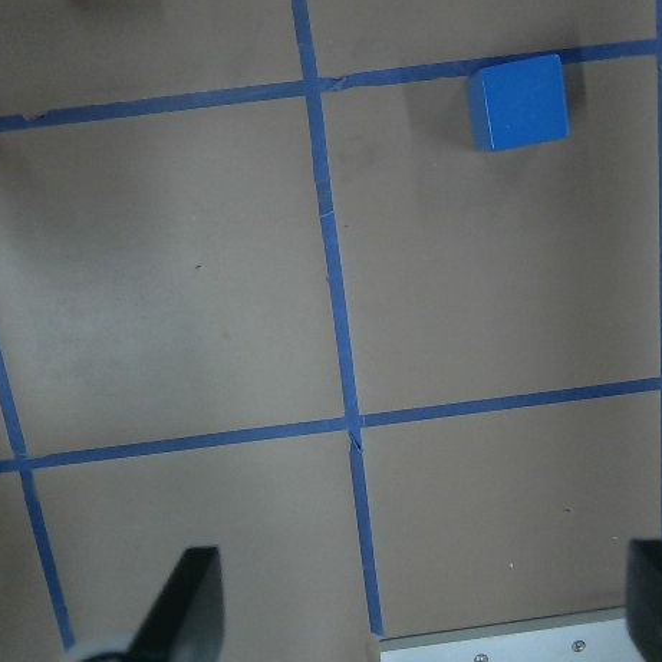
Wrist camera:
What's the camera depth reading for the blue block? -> Around 40.4 centimeters.
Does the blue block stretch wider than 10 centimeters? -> No.
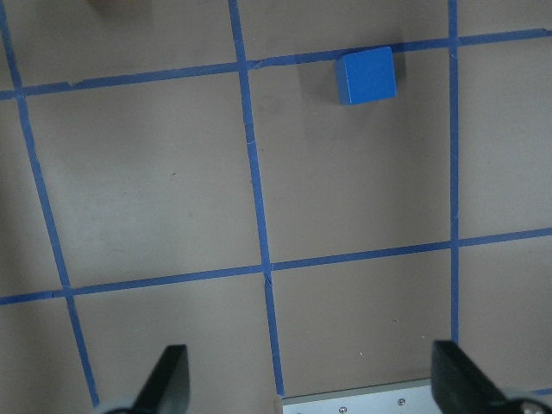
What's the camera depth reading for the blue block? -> Around 40.3 centimeters.
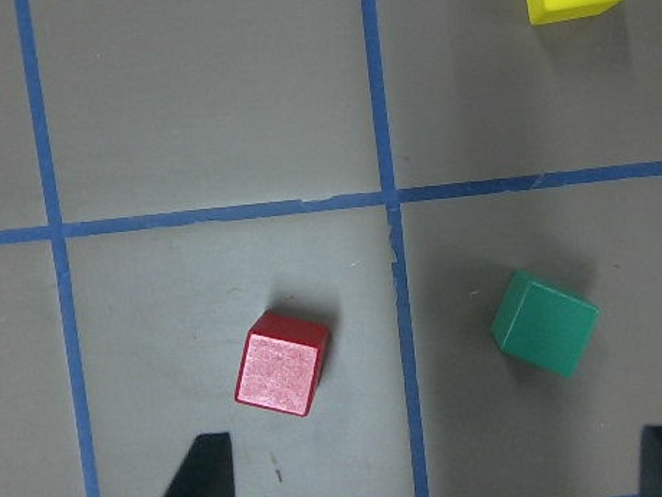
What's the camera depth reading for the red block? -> Around 42.9 centimeters.
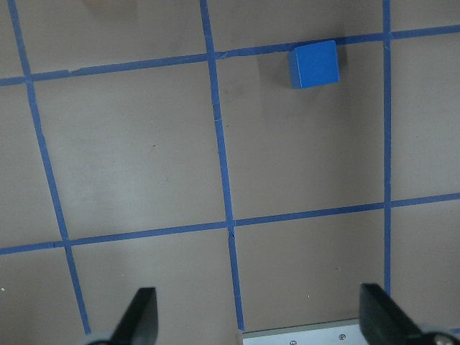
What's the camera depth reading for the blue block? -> Around 40.4 centimeters.
